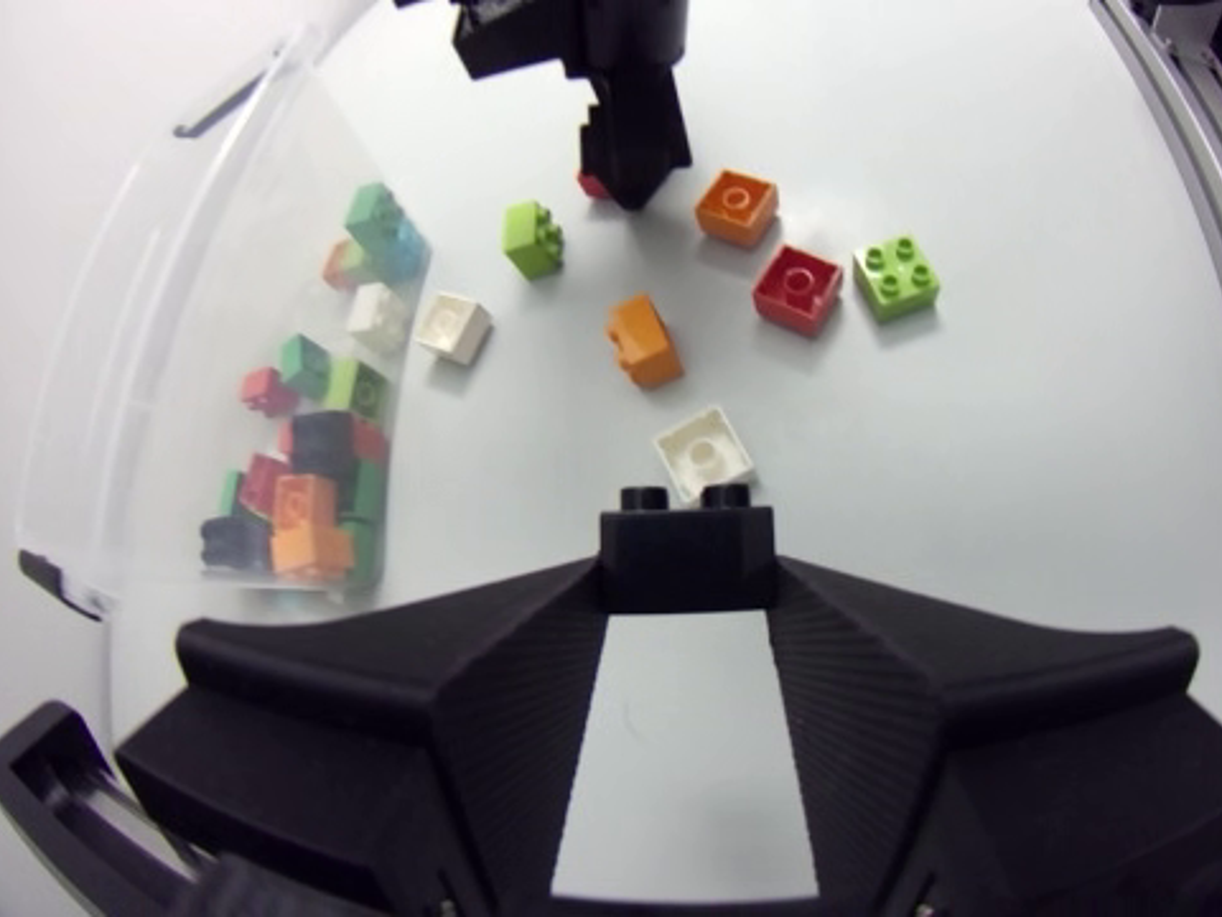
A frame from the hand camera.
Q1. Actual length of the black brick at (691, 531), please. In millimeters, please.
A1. 32 mm

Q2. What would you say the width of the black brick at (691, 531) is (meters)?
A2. 0.019 m

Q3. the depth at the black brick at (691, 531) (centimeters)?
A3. 10.3 cm

